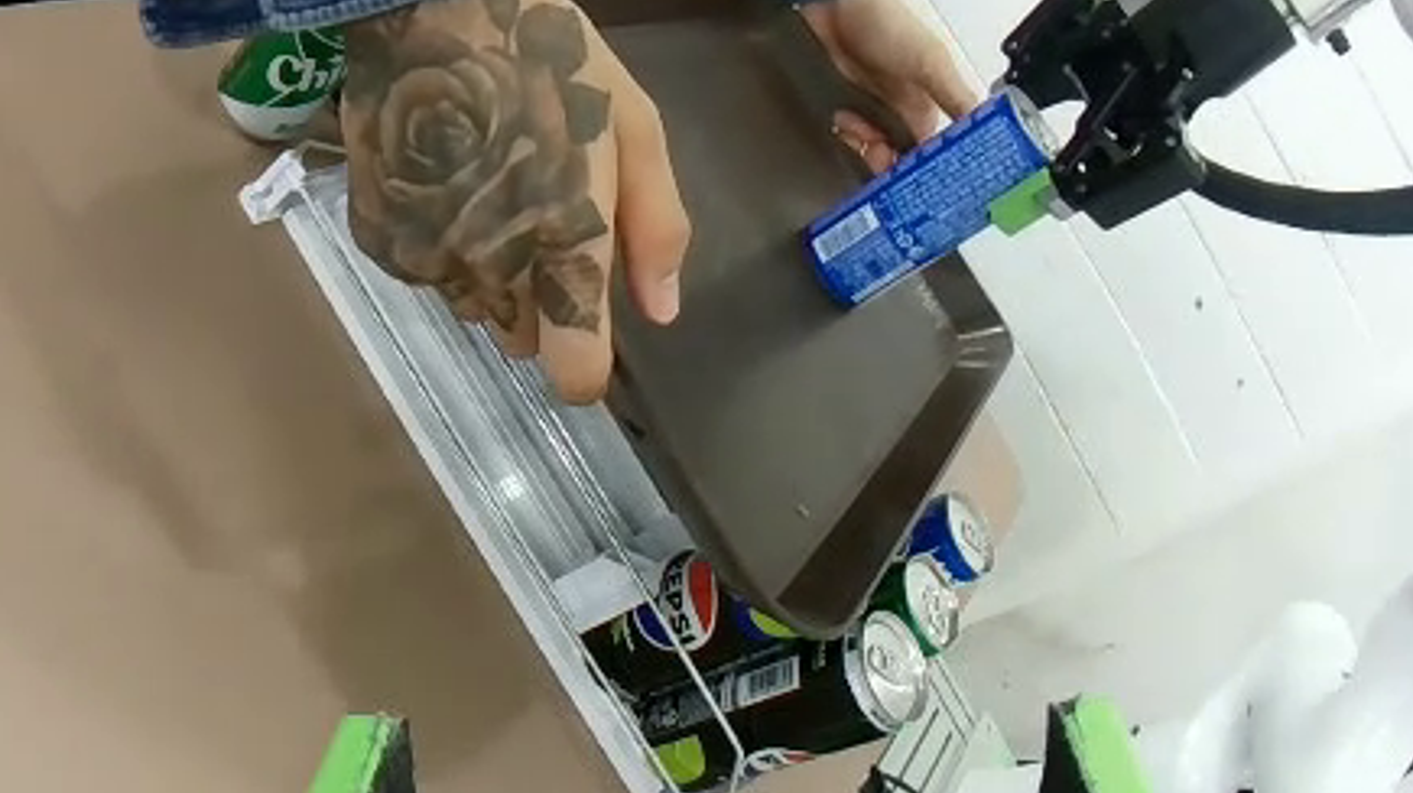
breadth of the blue can at (x=927, y=206) (centimetres) = 5
camera-to-blue can at (x=927, y=206) distance (centimetres) = 54
